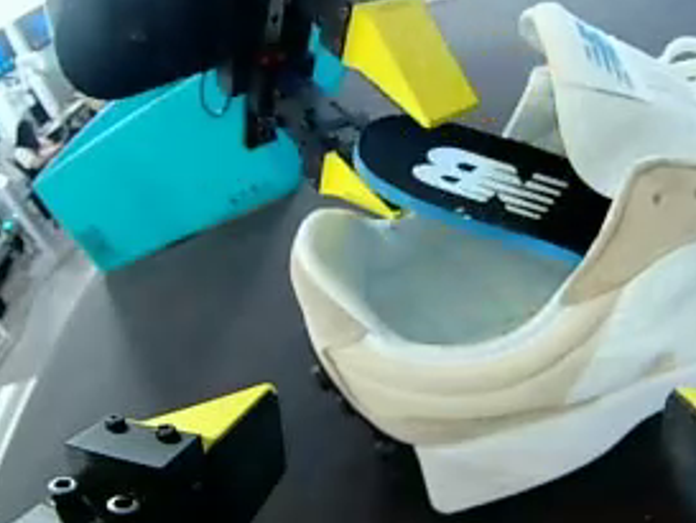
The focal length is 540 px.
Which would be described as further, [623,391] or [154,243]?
[154,243]

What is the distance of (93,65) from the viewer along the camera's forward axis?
0.18 meters

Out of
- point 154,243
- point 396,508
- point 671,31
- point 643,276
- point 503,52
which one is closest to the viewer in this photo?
point 643,276

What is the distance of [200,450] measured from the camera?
0.08 m

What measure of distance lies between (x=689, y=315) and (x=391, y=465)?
152 millimetres

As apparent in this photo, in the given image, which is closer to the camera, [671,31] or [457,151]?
[457,151]

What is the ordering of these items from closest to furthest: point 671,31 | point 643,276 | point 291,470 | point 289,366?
point 643,276 < point 291,470 < point 289,366 < point 671,31

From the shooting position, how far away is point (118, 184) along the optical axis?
52.1 cm

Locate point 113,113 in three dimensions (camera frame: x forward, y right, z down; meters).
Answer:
(0.691, -0.339, -0.191)

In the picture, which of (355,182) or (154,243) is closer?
(355,182)

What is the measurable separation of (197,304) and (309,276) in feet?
0.96

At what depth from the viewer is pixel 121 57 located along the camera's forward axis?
0.18 metres

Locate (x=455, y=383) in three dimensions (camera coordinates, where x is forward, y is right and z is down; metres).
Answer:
(0.157, 0.031, 0.037)

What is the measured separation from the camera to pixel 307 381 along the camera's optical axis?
0.31 meters

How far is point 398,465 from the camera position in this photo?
0.24 m

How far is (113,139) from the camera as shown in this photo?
1.588 ft

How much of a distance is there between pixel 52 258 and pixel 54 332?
1.47 meters

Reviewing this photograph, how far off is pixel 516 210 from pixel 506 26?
1.643 ft

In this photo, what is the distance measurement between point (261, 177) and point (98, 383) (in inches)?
9.55

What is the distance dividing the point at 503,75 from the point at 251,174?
253mm

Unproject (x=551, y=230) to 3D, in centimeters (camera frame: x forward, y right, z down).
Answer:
(14.2, 5.6, -0.8)

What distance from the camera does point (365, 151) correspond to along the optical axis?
0.17 metres

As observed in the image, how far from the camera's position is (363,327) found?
168 millimetres
